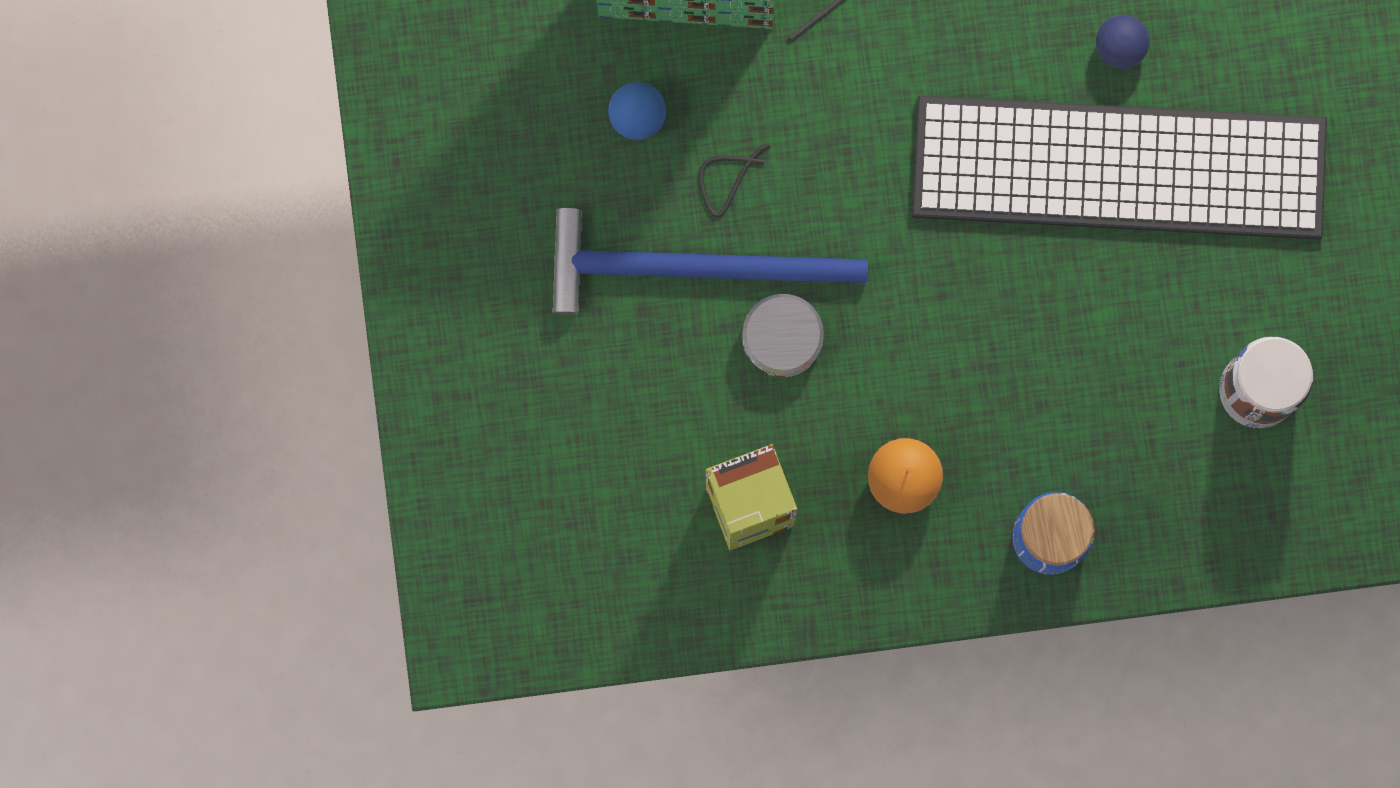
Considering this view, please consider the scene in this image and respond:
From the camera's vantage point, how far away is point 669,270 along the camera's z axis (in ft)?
13.648

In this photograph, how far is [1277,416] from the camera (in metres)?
4.052

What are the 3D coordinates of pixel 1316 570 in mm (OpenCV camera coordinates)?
(646, 185, 4143)

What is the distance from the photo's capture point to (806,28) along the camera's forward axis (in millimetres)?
4210

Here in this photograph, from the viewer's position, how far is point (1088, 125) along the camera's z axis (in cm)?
418.4

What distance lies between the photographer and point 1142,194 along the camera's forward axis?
417.5 centimetres

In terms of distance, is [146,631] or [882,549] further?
[146,631]

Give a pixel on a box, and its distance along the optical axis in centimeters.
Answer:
[750,497], 395.1 centimeters

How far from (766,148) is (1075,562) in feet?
1.813

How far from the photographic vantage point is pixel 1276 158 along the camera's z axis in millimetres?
4179

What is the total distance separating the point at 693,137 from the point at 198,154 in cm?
88.9

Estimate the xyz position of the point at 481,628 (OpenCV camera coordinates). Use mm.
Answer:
(-229, 246, 4138)

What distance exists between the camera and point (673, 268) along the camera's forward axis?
4.159 metres

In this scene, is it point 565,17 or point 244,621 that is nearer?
point 565,17

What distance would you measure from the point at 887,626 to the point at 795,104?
564mm

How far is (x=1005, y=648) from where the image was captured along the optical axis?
15.657ft

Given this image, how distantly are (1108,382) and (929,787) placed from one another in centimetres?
77.5

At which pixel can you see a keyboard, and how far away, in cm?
[1119,167], 418.1 cm

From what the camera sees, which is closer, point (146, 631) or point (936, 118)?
point (936, 118)
